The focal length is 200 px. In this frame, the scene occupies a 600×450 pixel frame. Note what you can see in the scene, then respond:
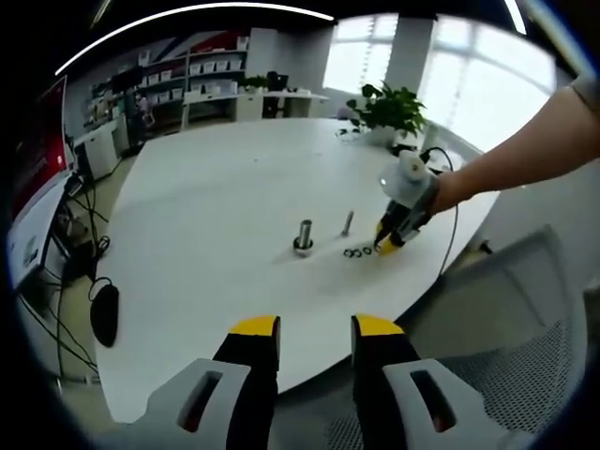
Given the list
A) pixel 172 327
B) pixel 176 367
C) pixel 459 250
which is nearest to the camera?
pixel 176 367

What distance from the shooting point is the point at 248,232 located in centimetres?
37.3

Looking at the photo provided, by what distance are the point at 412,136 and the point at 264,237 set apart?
102.5cm

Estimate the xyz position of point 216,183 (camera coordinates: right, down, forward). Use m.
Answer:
(-0.261, -0.124, 0.482)

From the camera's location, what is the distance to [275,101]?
3.217 meters

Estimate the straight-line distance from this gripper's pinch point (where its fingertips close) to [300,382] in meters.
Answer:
0.160

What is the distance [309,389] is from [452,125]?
2.918 metres

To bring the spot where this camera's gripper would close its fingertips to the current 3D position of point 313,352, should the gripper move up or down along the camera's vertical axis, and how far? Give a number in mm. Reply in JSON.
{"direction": "down", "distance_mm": 113}

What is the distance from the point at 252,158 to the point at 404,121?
788mm

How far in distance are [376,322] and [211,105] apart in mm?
5274

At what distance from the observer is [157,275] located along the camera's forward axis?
262 mm

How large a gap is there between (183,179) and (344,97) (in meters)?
3.815

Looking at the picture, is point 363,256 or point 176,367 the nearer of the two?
point 176,367

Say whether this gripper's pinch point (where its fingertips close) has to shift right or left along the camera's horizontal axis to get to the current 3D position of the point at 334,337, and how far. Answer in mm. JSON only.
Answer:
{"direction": "right", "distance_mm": 32}

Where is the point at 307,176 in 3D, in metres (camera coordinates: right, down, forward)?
(-0.017, -0.153, 0.566)

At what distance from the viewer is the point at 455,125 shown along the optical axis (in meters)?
1.825

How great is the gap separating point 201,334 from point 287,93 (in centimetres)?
355.2

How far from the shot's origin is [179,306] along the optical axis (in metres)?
0.237

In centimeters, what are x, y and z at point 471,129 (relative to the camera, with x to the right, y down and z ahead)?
(200.8, -126.2, 168.6)

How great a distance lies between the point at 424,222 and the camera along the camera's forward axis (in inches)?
11.57

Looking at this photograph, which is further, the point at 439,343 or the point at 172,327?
the point at 439,343

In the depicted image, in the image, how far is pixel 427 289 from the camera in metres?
0.327

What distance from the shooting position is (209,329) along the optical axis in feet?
0.739

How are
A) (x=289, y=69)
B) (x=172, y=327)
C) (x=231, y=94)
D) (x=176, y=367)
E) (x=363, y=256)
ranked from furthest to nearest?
(x=289, y=69)
(x=231, y=94)
(x=363, y=256)
(x=172, y=327)
(x=176, y=367)

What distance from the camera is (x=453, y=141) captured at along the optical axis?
6.342ft

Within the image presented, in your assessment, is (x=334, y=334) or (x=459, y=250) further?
(x=459, y=250)

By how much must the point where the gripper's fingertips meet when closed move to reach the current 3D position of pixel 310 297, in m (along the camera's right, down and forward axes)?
(-0.001, 0.054, 0.168)
